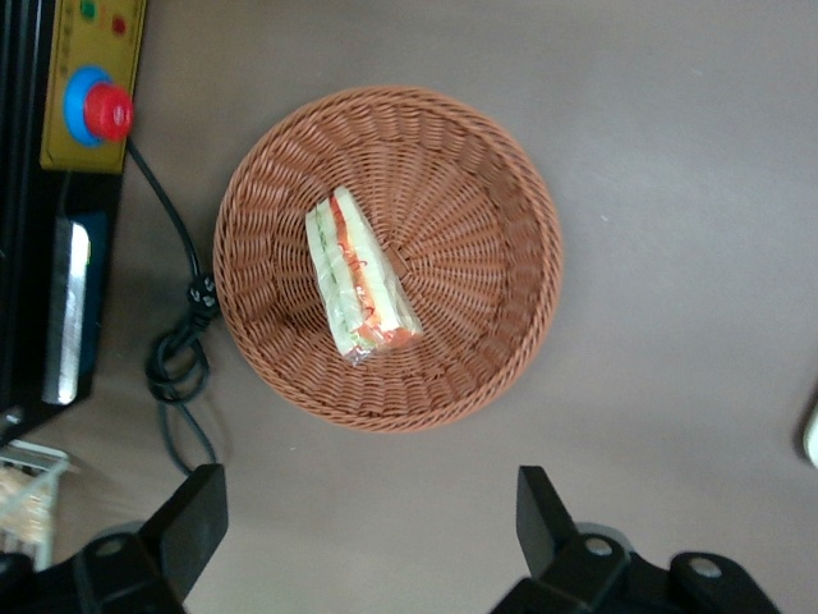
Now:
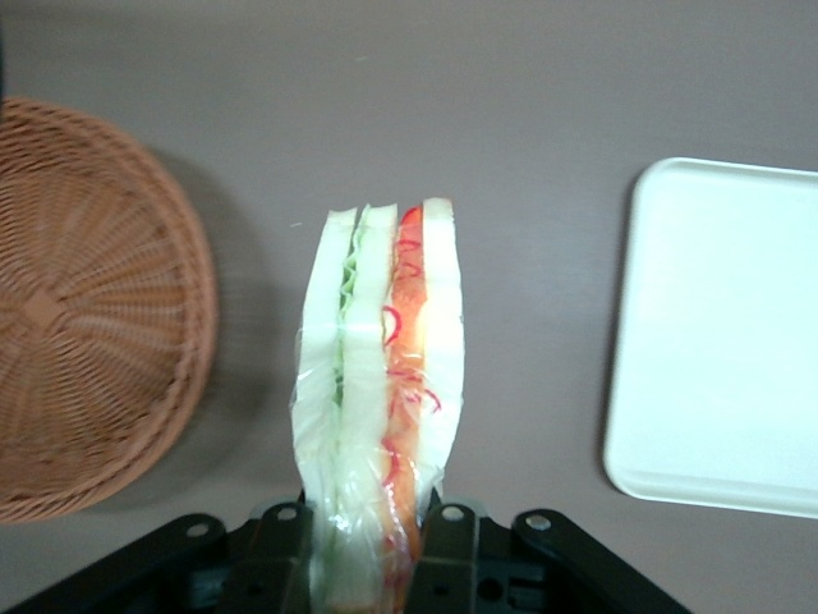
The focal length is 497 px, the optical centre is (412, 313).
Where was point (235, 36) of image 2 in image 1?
[585, 34]
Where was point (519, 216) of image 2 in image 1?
[797, 236]
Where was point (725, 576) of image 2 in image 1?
out of view
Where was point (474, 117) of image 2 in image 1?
[785, 141]
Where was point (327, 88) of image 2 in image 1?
[659, 97]
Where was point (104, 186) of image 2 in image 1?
[454, 166]
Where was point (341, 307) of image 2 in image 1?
out of view
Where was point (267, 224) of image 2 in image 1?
[581, 214]
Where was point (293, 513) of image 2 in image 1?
on the gripper
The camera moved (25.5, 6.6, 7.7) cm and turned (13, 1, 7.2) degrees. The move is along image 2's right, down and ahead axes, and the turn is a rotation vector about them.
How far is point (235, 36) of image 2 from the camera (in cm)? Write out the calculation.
In image 1: (585, 34)
Lens distortion: small
Without the rotation = (585, 34) rotated by (-13, -1, -7.2) degrees = (533, 152)
Parallax in x = 533 - 235 = 298 px
Pixels from centre = 533 - 412 = 121 px
Depth = (focal length * move right - pixels from centre * move ahead) / parallax = (497 * 25.5 - 121 * 7.7) / 298 = (12673.5 - 931.7) / 298 = 11741.8 / 298 = 39.4 cm
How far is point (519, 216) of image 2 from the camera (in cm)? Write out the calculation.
In image 1: (797, 236)
Lens distortion: small
Without the rotation = (797, 236) rotated by (-13, -1, -7.2) degrees = (771, 304)
Parallax in x = 771 - 519 = 252 px
Pixels from centre = 771 - 412 = 359 px
Depth = (focal length * move right - pixels from centre * move ahead) / parallax = (497 * 25.5 - 359 * 7.7) / 252 = (12673.5 - 2764.3) / 252 = 9909.2 / 252 = 39.3 cm
